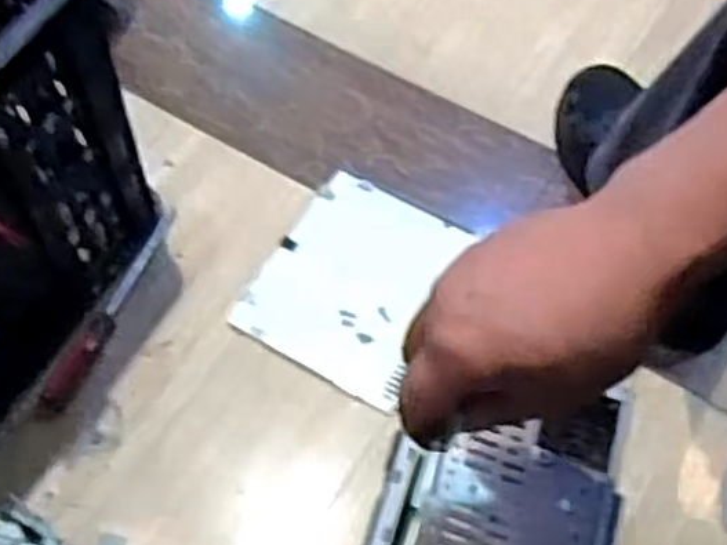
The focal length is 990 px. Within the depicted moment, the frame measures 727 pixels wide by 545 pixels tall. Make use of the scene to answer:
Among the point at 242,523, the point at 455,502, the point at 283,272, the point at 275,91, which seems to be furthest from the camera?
the point at 275,91

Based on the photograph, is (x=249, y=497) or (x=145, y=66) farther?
(x=145, y=66)

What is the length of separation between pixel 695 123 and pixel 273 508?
19.06 inches

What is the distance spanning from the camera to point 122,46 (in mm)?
957

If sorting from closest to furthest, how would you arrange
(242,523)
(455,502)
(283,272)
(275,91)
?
(455,502) < (242,523) < (283,272) < (275,91)

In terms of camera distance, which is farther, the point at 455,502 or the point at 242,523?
the point at 242,523

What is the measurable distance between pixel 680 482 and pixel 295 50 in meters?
0.526

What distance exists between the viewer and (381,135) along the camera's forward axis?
36.07 inches

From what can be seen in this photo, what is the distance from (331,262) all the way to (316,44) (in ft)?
0.798

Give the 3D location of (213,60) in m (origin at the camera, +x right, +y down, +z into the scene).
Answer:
(-0.144, -0.203, 0.951)

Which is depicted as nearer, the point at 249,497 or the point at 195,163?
the point at 249,497

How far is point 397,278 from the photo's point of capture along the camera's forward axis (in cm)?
82.9

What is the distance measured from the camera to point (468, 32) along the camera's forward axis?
3.208ft

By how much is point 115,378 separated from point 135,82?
30.2cm

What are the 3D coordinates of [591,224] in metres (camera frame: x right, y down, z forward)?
(0.086, -0.018, 0.377)

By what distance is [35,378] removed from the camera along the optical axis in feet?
2.600

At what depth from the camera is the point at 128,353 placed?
0.800 m

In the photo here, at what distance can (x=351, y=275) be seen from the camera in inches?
32.81

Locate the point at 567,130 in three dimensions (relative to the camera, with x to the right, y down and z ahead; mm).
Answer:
(181, -126, 880)

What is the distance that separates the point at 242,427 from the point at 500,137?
1.157 ft

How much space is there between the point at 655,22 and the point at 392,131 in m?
0.293

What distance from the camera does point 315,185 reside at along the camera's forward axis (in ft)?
2.913

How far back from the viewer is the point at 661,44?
963mm
